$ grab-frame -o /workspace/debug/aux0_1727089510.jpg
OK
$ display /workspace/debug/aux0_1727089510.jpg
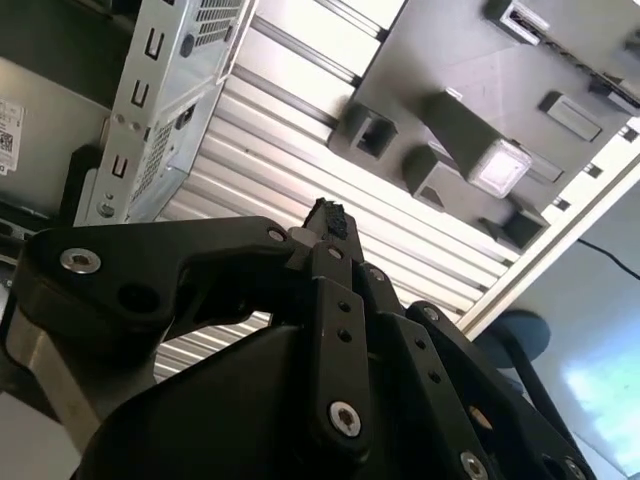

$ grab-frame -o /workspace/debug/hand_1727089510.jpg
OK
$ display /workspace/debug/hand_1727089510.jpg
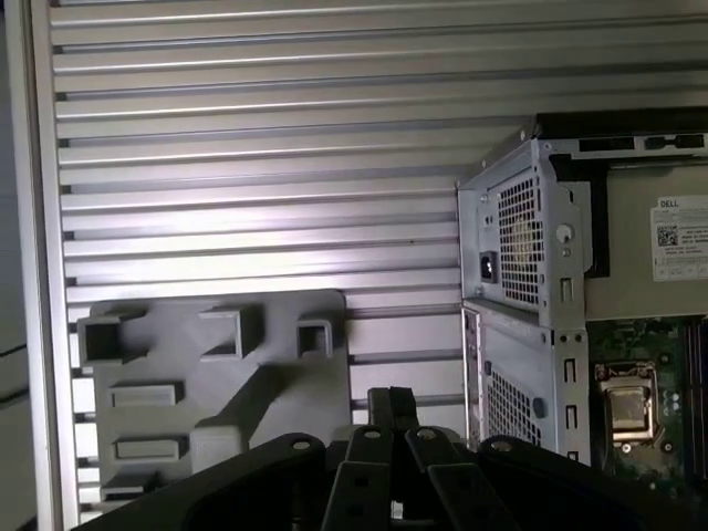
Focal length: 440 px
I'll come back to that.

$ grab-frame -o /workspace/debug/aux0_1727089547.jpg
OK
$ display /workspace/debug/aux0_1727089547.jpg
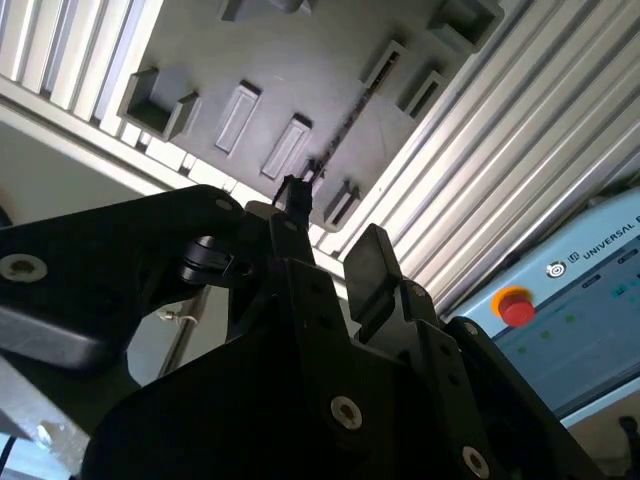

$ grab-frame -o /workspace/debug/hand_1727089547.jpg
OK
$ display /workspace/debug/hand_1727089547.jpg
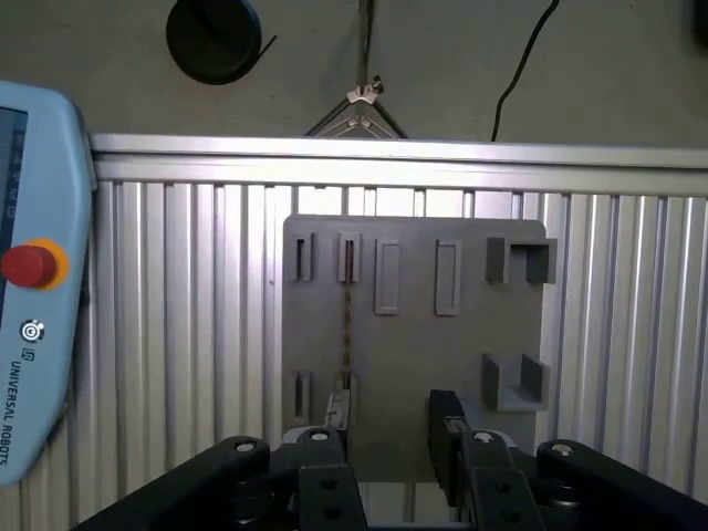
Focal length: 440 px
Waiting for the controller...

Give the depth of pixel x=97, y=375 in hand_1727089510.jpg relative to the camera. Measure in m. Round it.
0.37 m
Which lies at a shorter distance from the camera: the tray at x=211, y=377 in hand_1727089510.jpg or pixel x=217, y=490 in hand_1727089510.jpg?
pixel x=217, y=490 in hand_1727089510.jpg
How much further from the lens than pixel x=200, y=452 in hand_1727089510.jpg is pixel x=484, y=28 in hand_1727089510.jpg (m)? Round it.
0.13 m
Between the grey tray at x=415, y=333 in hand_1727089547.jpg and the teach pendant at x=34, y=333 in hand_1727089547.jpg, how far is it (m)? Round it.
0.28 m
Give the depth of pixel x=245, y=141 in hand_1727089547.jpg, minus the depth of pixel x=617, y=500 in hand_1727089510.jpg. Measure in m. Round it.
0.26 m
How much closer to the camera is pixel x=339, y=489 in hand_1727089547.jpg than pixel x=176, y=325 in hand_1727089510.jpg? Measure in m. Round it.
0.28 m
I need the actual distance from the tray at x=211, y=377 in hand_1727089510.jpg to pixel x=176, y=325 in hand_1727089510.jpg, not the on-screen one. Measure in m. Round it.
0.05 m
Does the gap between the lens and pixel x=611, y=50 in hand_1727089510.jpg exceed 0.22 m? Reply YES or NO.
YES
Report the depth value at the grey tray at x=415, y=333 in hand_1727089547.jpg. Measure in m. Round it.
0.35 m
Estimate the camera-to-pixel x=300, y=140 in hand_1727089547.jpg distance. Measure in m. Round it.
0.34 m
